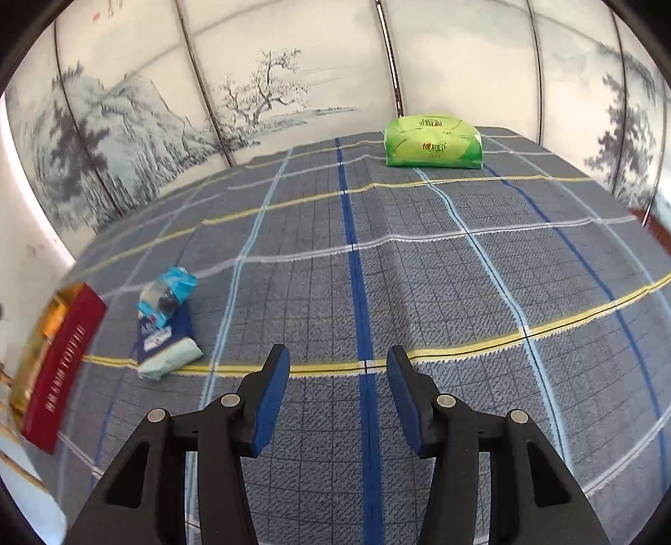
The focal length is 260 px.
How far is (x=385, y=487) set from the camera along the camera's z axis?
9.3 centimetres

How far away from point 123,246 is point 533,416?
63.7 cm

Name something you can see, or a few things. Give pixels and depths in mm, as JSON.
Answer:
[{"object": "green tissue pack", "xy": [434, 143], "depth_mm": 284}, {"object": "blue-grey plaid cloth", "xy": [420, 273], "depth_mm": 183}, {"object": "light blue packet", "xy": [168, 294], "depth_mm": 177}, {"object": "dark blue packet", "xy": [164, 336], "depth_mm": 170}]

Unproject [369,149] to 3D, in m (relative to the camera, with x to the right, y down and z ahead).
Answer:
(0.057, -0.236, 0.406)

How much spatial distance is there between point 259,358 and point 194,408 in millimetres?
60

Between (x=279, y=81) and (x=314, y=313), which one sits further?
(x=279, y=81)

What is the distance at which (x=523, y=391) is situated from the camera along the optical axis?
0.349 ft

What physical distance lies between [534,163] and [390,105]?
0.408 metres

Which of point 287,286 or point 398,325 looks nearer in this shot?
point 398,325

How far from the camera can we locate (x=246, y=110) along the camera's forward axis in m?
0.549

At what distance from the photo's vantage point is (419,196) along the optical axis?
260 millimetres

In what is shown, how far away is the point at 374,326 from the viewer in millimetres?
161

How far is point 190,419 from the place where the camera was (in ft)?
0.217

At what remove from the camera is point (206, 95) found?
499 millimetres

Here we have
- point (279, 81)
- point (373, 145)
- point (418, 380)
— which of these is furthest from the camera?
point (279, 81)

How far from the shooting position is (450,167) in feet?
0.987

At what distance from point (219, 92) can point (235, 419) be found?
2.506 ft

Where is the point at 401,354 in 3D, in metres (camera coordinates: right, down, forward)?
(0.028, 0.030, 0.104)
